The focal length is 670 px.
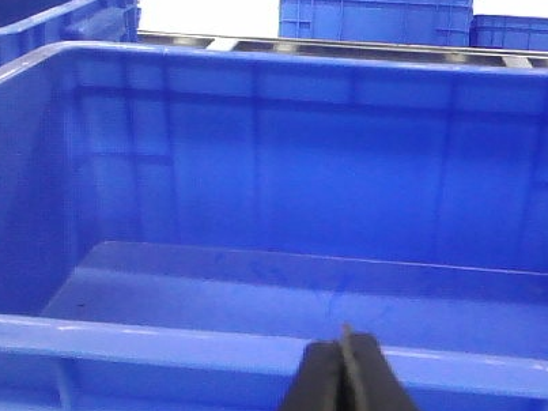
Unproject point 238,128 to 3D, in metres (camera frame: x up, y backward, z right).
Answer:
(0.056, -0.492, -0.026)

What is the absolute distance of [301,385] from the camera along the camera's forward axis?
0.310 feet

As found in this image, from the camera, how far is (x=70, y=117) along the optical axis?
0.493 m

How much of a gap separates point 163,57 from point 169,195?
10.7 cm

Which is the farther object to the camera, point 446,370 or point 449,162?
point 449,162

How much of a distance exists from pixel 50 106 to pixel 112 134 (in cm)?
5.2

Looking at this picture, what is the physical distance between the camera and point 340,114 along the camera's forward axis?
1.559 feet

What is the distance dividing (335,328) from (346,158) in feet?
0.407

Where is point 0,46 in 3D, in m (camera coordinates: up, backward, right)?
(0.117, -0.517, -0.200)

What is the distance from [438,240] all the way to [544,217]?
0.080m

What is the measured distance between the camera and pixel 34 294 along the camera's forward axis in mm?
462

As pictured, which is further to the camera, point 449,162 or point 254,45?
point 254,45

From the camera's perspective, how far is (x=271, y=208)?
0.517 m

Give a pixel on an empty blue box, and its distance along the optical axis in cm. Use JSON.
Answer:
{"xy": [347, 287], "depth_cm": 49.3}

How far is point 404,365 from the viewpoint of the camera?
7.30 inches

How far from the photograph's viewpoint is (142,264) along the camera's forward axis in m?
0.523

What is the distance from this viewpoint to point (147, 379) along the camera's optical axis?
0.660 ft

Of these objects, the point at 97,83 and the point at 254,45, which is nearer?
the point at 97,83
